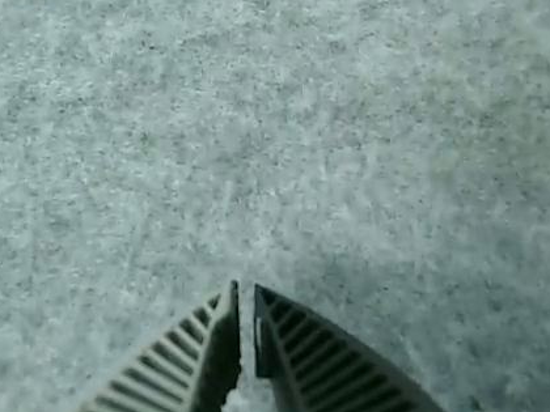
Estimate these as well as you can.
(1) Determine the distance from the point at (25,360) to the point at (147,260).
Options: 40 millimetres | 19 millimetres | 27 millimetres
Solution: 40 millimetres
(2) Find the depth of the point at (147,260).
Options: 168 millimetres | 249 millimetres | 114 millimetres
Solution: 168 millimetres
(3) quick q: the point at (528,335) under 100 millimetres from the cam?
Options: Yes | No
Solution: No
